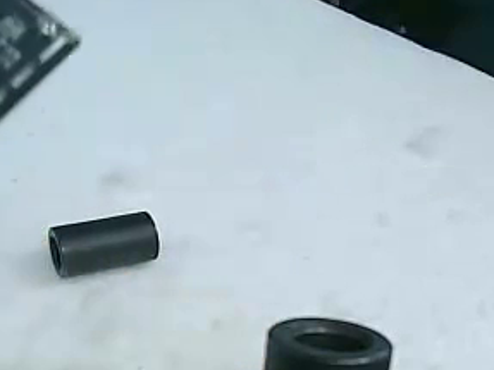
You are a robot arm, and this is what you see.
### Tell me how long the loose black sleeve seen at (102, 245) is, end to end. [cm] Roughly is fine.
4 cm

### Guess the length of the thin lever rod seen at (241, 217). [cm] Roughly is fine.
no thin lever rod visible

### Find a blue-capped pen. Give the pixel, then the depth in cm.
blue-capped pen not visible

